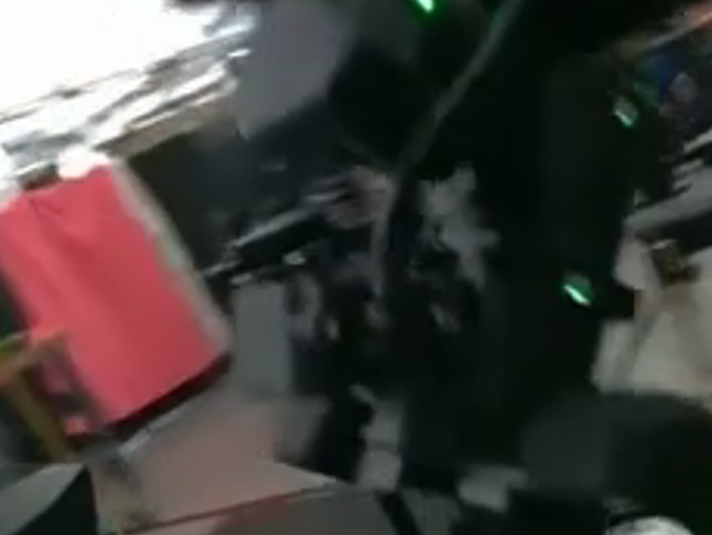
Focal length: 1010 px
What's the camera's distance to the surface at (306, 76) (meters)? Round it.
It's 0.27 meters away.

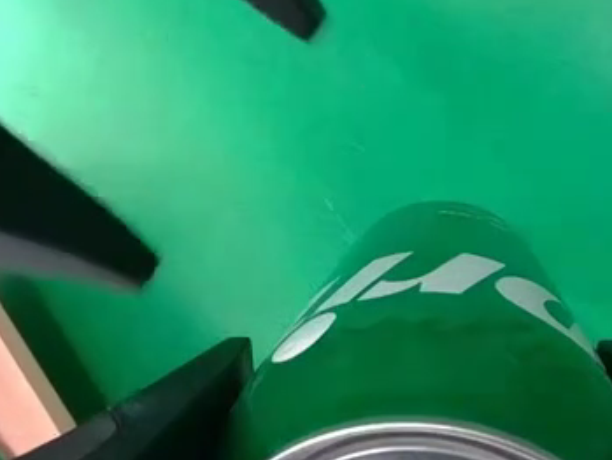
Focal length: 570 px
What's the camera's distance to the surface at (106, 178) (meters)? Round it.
It's 0.36 meters away.

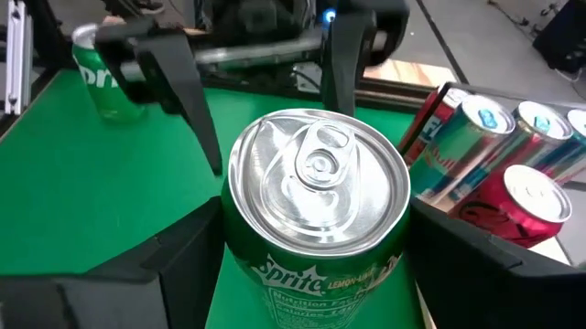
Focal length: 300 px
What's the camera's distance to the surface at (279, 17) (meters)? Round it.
It's 0.18 meters away.

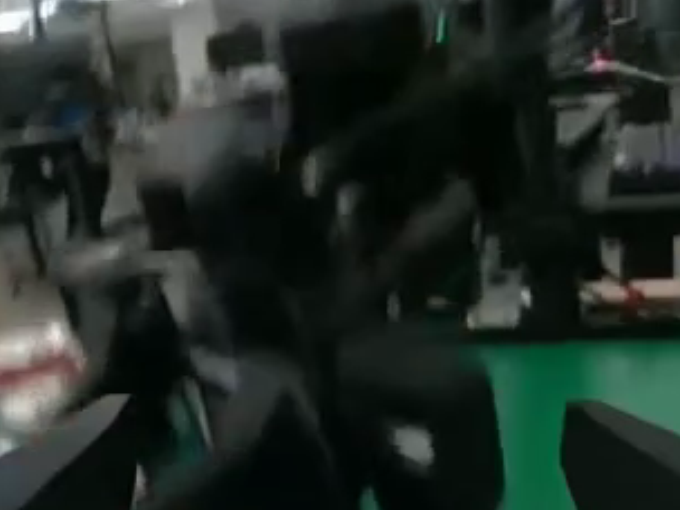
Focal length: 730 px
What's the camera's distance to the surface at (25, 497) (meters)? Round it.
It's 0.07 meters away.

